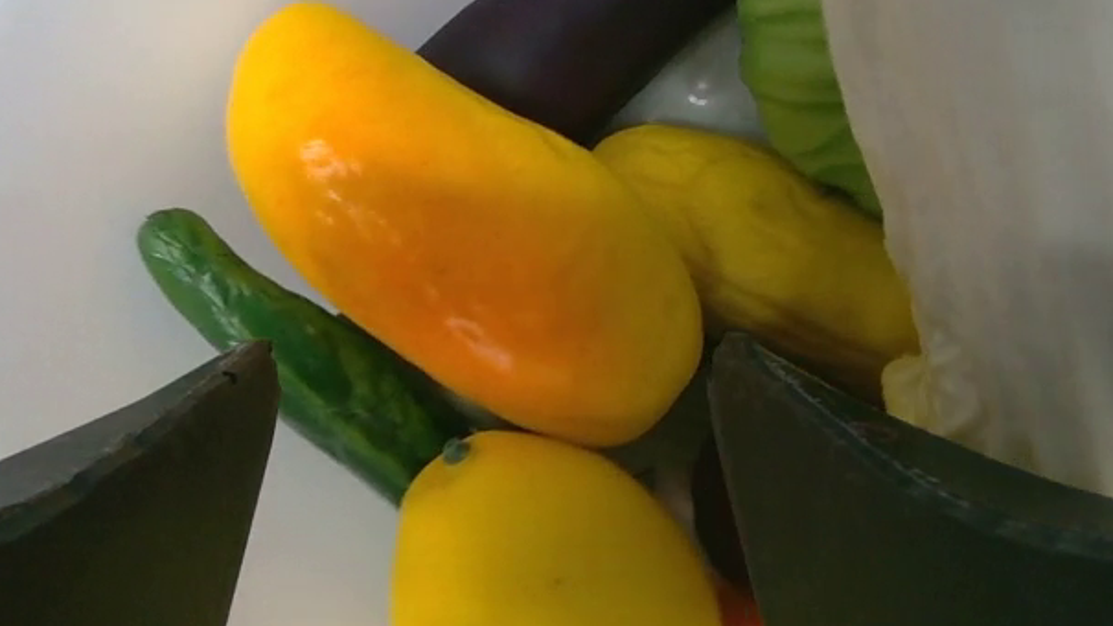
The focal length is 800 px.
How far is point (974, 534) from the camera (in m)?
0.07
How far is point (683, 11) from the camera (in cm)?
20.3
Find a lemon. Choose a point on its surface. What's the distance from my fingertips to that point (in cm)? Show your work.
Where the fingertips would meet: pixel (492, 356), depth ≈ 14.9 cm
Lemon: pixel (549, 580), depth ≈ 14.5 cm
Ahead = object depth − fingertip depth = 14.5 − 14.9 = -0.4 cm
Right of the fingertips ≈ 1.0 cm
Down from the fingertips ≈ 4.1 cm
Distance = √(ahead² + right² + down²) = √((-0.4)² + 1.0² + 4.1²) = 4.2 cm
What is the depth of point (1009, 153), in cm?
8.4
